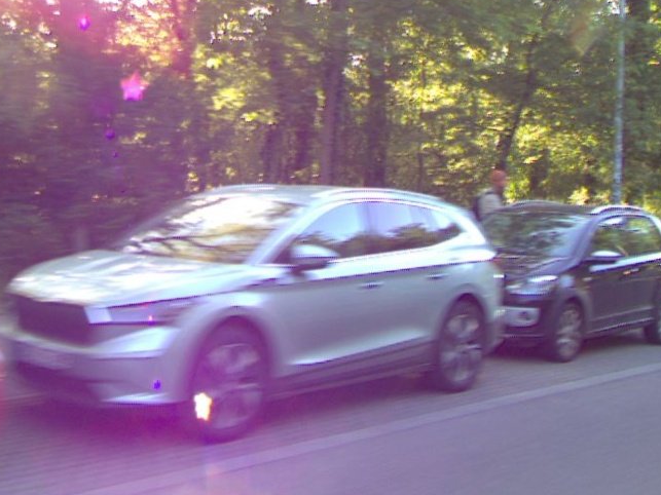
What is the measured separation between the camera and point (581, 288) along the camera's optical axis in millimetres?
10785

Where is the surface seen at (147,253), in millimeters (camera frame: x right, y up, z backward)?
(-1256, -44, -6981)

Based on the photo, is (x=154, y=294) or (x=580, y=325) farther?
(x=580, y=325)

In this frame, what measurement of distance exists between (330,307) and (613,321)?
4.89m

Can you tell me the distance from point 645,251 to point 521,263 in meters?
1.92

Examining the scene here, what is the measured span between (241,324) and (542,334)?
183 inches

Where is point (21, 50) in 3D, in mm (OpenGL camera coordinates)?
(-3450, 2133, -10986)

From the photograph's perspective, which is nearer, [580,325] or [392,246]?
[392,246]

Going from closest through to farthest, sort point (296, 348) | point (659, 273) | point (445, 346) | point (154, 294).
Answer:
point (154, 294), point (296, 348), point (445, 346), point (659, 273)

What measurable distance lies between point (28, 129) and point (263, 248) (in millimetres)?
5686

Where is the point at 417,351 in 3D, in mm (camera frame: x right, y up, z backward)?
(637, -769, -8195)

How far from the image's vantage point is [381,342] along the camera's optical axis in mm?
7794

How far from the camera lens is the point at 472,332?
8876 millimetres

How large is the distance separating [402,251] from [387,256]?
0.22 meters

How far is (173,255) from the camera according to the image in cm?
685

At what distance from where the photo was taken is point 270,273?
6886 mm

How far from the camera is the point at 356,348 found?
7.56 metres

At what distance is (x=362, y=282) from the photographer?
7592mm

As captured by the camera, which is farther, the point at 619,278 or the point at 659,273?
the point at 659,273

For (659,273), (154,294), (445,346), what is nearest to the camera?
(154,294)

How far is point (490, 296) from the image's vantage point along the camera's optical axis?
29.6ft

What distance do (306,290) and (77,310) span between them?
1.64 m

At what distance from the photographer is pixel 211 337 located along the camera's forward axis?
21.1 ft
